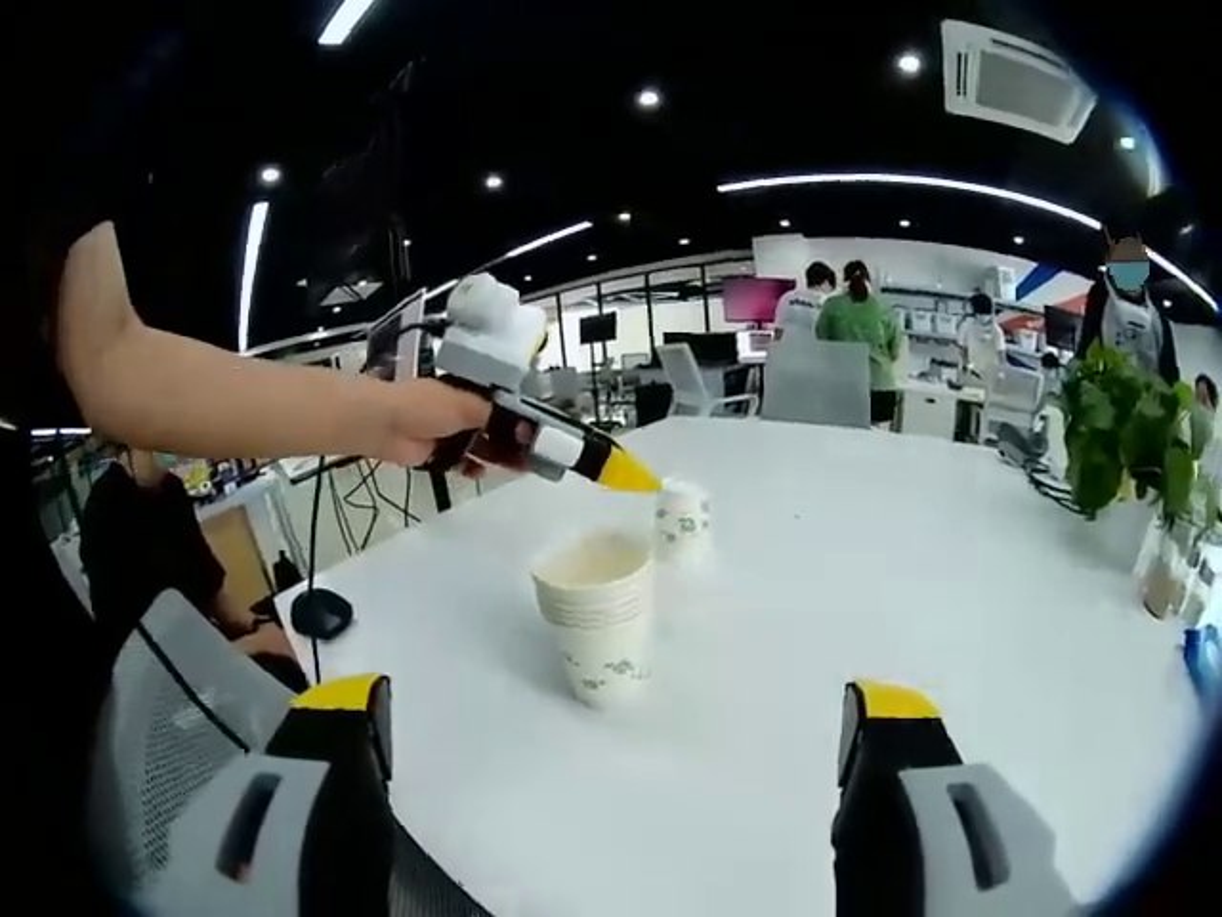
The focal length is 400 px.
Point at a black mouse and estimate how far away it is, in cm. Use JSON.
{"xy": [319, 616], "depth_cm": 34.0}
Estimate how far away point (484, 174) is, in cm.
258.0
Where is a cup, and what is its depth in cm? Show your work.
Pixel: (680, 516)
Endpoints: (683, 482), (683, 562)
Apparent size = 562 − 482 = 80 px
Actual size ≈ 8.6 cm
Distance = focal length × actual size ÷ apparent size = 400 × 8.6 ÷ 80 = 43.0 cm
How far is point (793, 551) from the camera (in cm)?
42.3
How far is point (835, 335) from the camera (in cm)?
195.8
